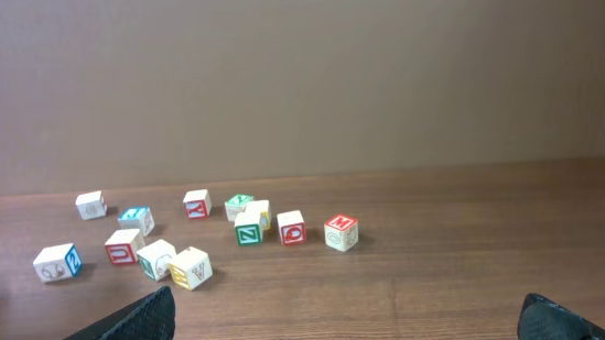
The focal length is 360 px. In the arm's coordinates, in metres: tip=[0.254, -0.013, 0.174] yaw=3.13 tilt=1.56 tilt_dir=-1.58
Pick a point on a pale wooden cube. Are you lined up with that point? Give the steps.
Pale wooden cube: at (57, 262)
Where the gripper would land, going straight down: below the picture
Offset right in the picture ≈ -0.328 m
Offset up in the picture ≈ 0.243 m
Picture right, in the arm's axes = (cos(yaw), sin(yaw)) = (cos(3.13), sin(3.13)) = (-1.000, 0.012)
Picture up, in the arm's axes = (-sin(yaw), cos(yaw)) = (-0.012, -1.000)
Move = offset right · picture right + offset up · picture up = -0.328 · (-1.000, 0.012) + 0.243 · (-0.012, -1.000) = (0.325, -0.247) m
Goal = tip + move = (0.254, -0.013) + (0.325, -0.247) = (0.579, -0.260) m
Distance to move = √(0.325² + (-0.247)²) = 0.408 m
Lined up (within 0.02 m)? 0.408 ≥ 0.02, so no
